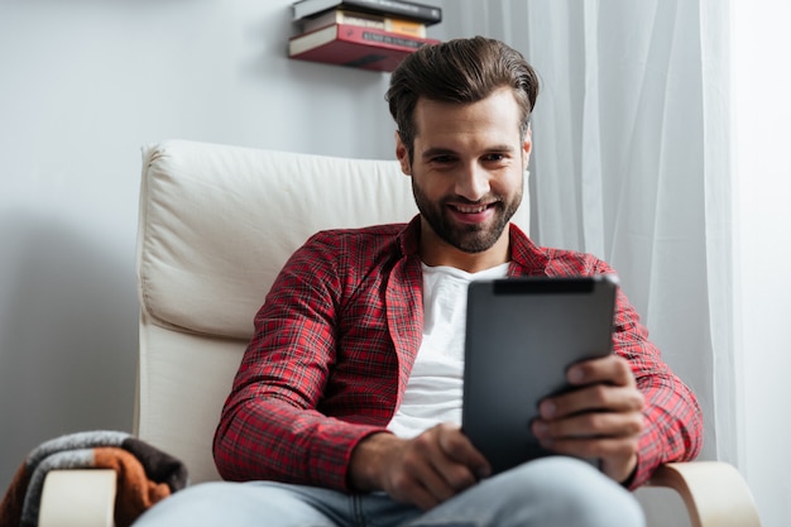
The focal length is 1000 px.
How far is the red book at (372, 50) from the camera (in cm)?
216.0
